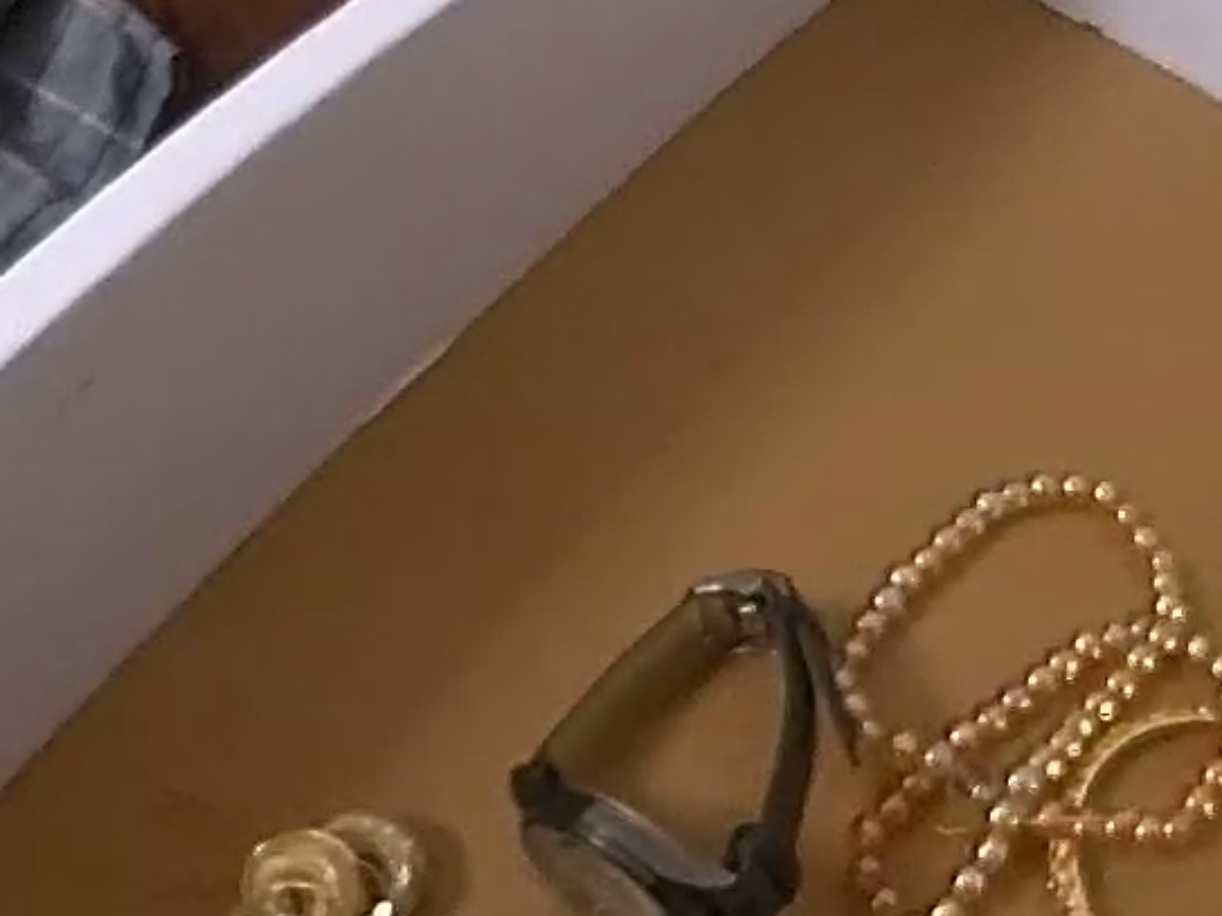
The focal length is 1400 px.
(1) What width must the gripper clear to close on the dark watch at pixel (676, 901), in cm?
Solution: 6.6cm
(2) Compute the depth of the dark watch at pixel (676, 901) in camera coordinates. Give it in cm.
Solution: 21.7cm
